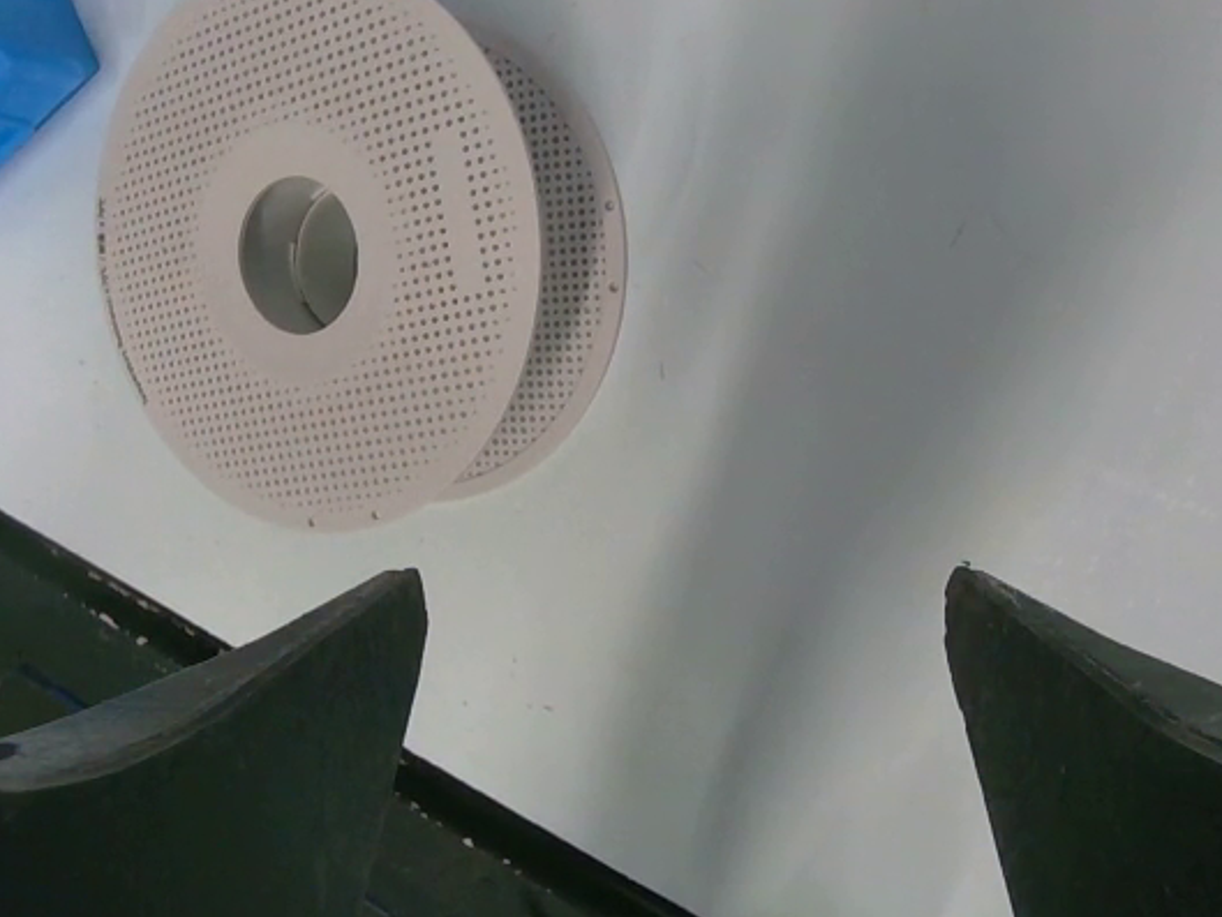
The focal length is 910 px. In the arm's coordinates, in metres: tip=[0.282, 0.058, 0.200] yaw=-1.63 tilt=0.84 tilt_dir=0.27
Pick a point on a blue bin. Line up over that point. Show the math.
Blue bin: pixel (19, 56)
Spot straight below the gripper: (870, 477)
Gap right in the image ≈ -0.350 m
Gap up in the image ≈ 0.175 m
Image right, in the arm's axes = (cos(yaw), sin(yaw)) = (cos(-1.63), sin(-1.63)) = (-0.059, -0.998)
Image up, in the arm's axes = (-sin(yaw), cos(yaw)) = (0.998, -0.059)
Move = gap right * image right + gap up * image up = -0.350 * (-0.059, -0.998) + 0.175 * (0.998, -0.059) = (0.195, 0.339) m
Goal = tip + move = (0.282, 0.058) + (0.195, 0.339) = (0.477, 0.397) m
Distance to move = sqrt(0.195^2 + 0.339^2) = 0.391 m
Already lined up (within 0.02 m)? 0.391 >= 0.02, so no
